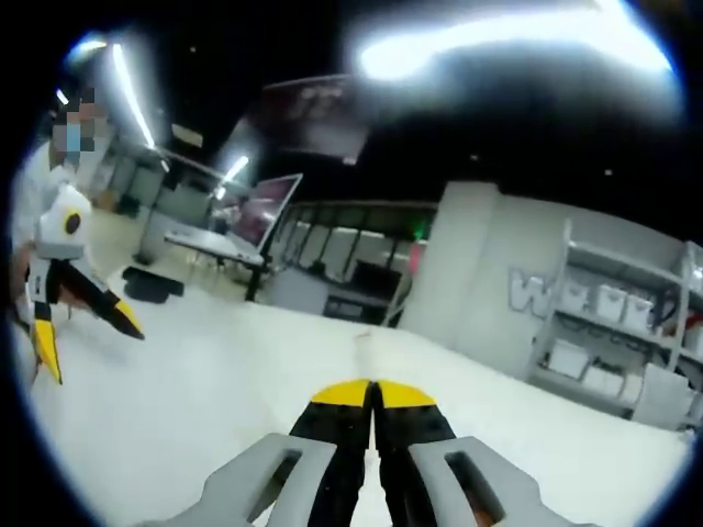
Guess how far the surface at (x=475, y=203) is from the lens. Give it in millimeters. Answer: 2654 mm
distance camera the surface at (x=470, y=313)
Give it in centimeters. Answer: 254 cm
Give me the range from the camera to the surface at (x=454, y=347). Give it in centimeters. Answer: 253 cm
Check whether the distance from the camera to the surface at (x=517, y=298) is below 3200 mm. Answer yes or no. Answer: yes
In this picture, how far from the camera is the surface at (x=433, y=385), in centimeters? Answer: 49 cm
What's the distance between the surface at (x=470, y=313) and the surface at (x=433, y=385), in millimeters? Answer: 2316 mm
